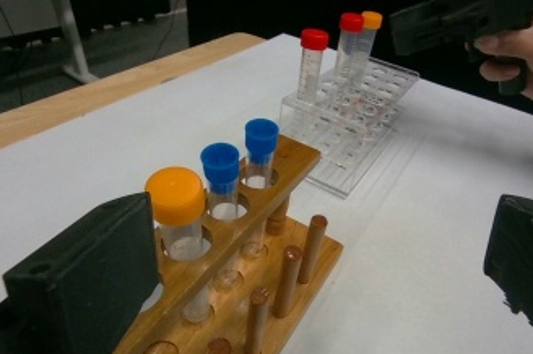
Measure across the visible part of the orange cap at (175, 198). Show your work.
Actual size ≈ 2.1 cm
Edges: (175, 168), (175, 224)
Size in pixels = 224 - 168 = 56 px
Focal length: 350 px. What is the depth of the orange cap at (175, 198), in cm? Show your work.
Depth = focal length * actual size / size in pixels = 350 * 2.1 / 56 = 13.1 cm
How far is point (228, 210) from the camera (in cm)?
16.9
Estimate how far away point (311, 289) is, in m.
0.23
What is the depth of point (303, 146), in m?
0.23
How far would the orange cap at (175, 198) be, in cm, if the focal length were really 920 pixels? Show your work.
Depth = focal length * actual size / size in pixels = 920 * 2.1 / 56 = 34.5 cm
